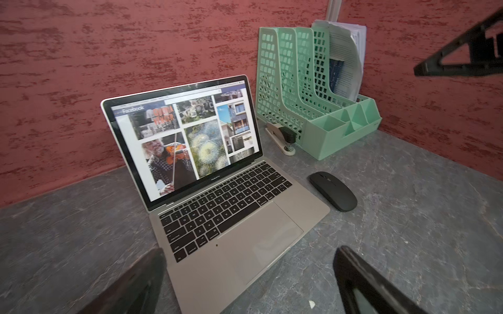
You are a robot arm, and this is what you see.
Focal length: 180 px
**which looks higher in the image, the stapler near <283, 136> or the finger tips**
the stapler near <283, 136>

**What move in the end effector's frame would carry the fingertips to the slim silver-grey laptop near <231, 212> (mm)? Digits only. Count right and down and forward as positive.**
[-37, 171, 210]

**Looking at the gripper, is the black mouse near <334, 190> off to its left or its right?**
right

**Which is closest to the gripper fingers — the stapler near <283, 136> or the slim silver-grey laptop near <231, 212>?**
slim silver-grey laptop

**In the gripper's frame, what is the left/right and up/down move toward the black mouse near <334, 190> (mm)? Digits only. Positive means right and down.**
[189, 156]

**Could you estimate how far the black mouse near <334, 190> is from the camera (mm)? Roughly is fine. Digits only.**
395

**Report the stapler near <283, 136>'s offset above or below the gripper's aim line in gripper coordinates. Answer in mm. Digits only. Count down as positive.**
99

